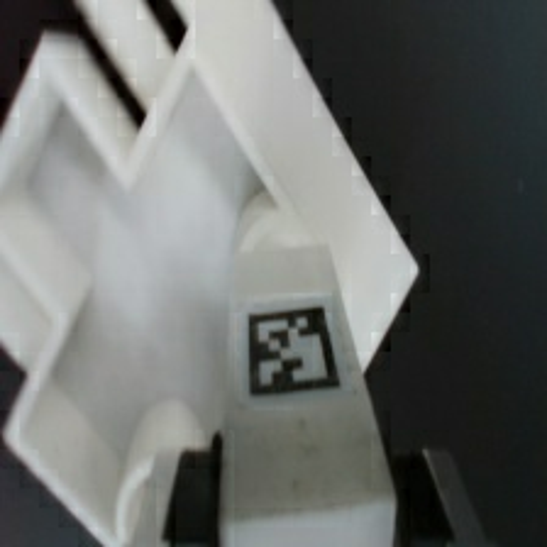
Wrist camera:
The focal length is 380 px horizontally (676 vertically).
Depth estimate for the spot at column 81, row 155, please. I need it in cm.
Depth: 14.7 centimetres.
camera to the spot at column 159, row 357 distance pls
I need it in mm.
About 164 millimetres.
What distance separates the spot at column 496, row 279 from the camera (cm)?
About 17.8 centimetres.
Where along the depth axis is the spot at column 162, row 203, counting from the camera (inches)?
Roughly 6.0 inches.
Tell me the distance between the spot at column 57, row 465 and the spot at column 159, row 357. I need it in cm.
It comes to 4.2 centimetres.
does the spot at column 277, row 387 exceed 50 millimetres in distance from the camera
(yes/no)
yes
